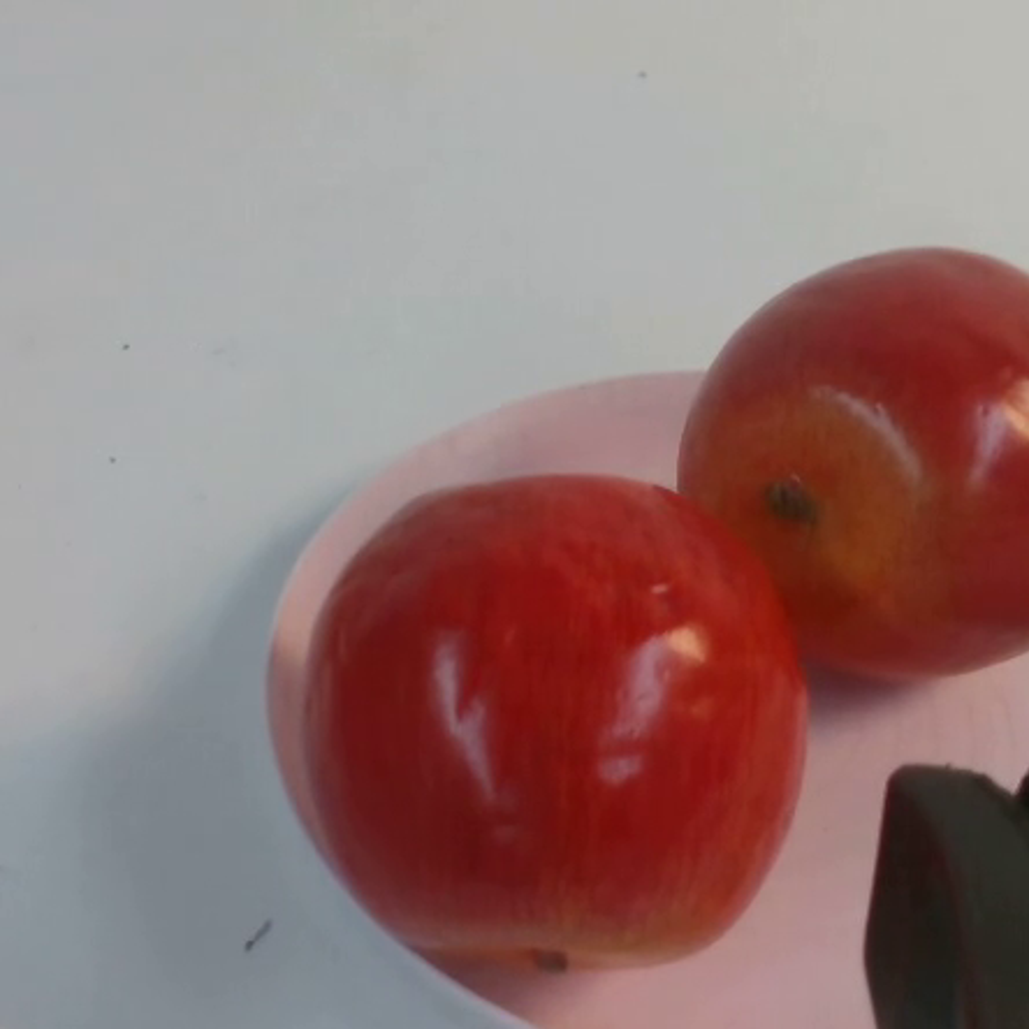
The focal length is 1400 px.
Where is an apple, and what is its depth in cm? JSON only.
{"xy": [559, 705], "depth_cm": 19.1}
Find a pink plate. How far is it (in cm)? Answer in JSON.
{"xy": [765, 1009], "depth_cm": 23.7}
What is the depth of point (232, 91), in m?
0.51
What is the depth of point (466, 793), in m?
0.19
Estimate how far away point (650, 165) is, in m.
0.46
